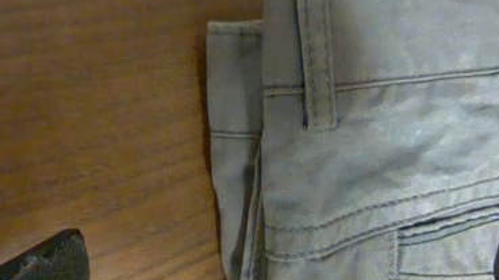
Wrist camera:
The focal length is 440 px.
Input: How far ahead along the tool axis is the grey cloth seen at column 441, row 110 from the TCP? No need to be exact. Say it as you would aloud.
Output: Seventy-five millimetres
Input: Looking at the image, is the grey cloth situated on the gripper's left or right?
Output: Right
